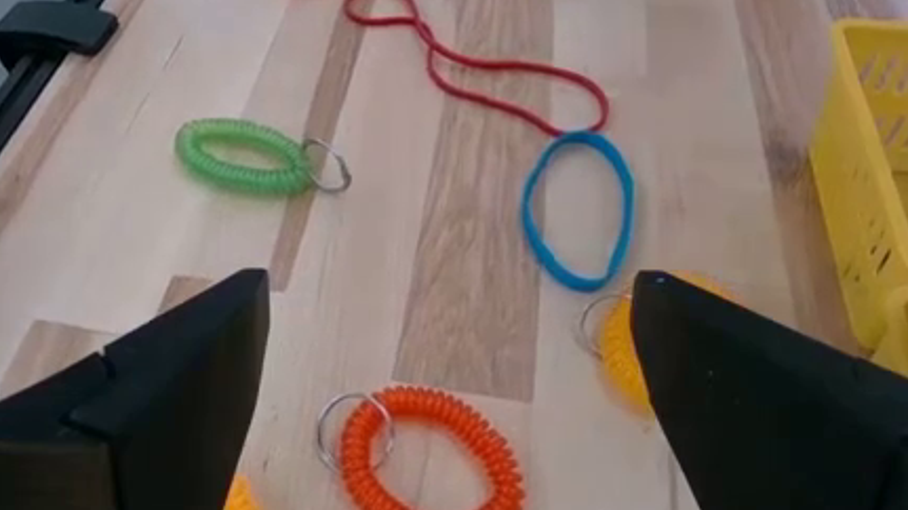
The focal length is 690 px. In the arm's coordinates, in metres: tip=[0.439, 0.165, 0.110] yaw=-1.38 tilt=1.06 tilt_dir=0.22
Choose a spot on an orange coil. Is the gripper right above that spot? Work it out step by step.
Orange coil: at (420, 405)
Where the gripper would land: (441, 506)
Error right in the image ~ -0.005 m
Error up in the image ~ 0.028 m
Image right, in the arm's axes = (cos(yaw), sin(yaw)) = (cos(-1.38), sin(-1.38)) = (0.190, -0.982)
Image up, in the arm's axes = (-sin(yaw), cos(yaw)) = (0.982, 0.190)
Move = error right * image right + error up * image up = -0.005 * (0.190, -0.982) + 0.028 * (0.982, 0.190) = (0.027, 0.010) m
New position = tip + move = (0.439, 0.165) + (0.027, 0.010) = (0.466, 0.175) m
Length of the move = sqrt(0.027**2 + 0.010**2) = 0.029 m
Lined up (within 0.02 m)? 0.029 >= 0.02, so no
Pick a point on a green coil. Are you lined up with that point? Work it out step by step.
Green coil: at (262, 180)
Where the gripper would land: (441, 506)
Error right in the image ~ -0.065 m
Error up in the image ~ 0.121 m
Image right, in the arm's axes = (cos(yaw), sin(yaw)) = (cos(-1.38), sin(-1.38)) = (0.190, -0.982)
Image up, in the arm's axes = (-sin(yaw), cos(yaw)) = (0.982, 0.190)
Move = error right * image right + error up * image up = -0.065 * (0.190, -0.982) + 0.121 * (0.982, 0.190) = (0.106, 0.087) m
New position = tip + move = (0.439, 0.165) + (0.106, 0.087) = (0.545, 0.252) m
Length of the move = sqrt(0.106**2 + 0.087**2) = 0.137 m
Lined up (within 0.02 m)? 0.137 >= 0.02, so no
